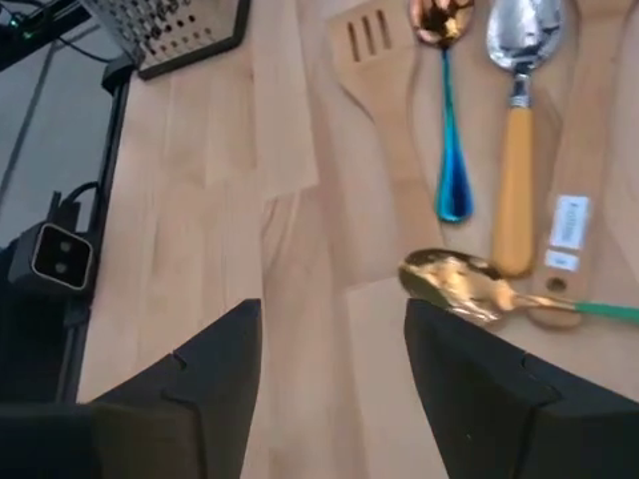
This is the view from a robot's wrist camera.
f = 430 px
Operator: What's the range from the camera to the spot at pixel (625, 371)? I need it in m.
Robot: 0.178
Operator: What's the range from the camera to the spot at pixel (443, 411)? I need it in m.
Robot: 0.086
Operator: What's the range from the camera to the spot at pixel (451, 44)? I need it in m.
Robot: 0.295
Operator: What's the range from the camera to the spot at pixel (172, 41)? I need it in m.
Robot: 0.399
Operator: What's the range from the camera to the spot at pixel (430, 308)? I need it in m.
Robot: 0.099
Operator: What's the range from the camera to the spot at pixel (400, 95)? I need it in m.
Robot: 0.287
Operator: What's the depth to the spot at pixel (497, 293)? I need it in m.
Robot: 0.198
